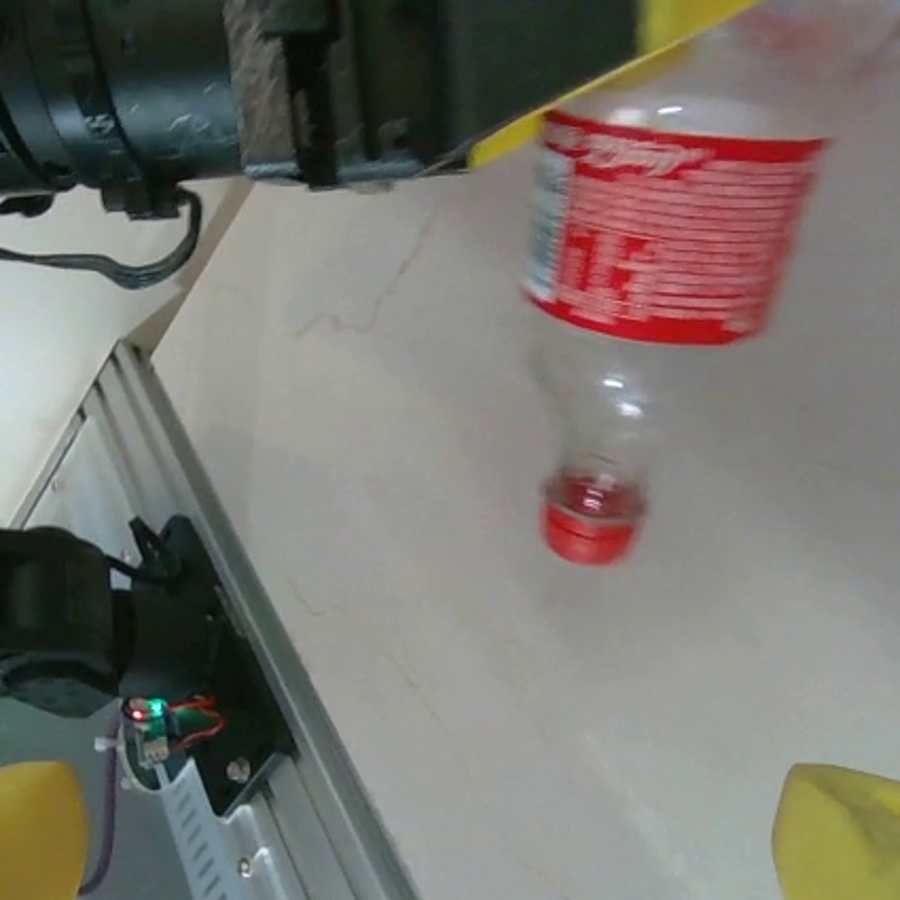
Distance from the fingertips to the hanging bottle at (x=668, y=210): 0.135 m.
